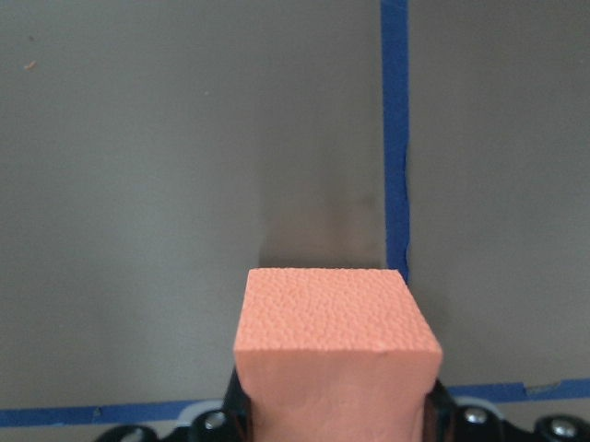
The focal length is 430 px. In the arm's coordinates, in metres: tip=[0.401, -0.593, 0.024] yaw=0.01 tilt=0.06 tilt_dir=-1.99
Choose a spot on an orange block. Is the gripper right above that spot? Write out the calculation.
Orange block: at (338, 354)
Where the gripper would land: (328, 376)
Gap right in the image: about 0.001 m
Gap up in the image: about 0.028 m
Image right, in the arm's axes = (cos(yaw), sin(yaw)) = (cos(0.01), sin(0.01)) = (1.000, 0.010)
Image up, in the arm's axes = (-sin(yaw), cos(yaw)) = (-0.010, 1.000)
Move = gap right * image right + gap up * image up = 0.001 * (1.000, 0.010) + 0.028 * (-0.010, 1.000) = (0.001, 0.028) m
Target = tip + move = (0.401, -0.593) + (0.001, 0.028) = (0.402, -0.565) m
Length of the move = sqrt(0.001^2 + 0.028^2) = 0.028 m
Lined up (within 0.02 m)? 0.028 >= 0.02, so no
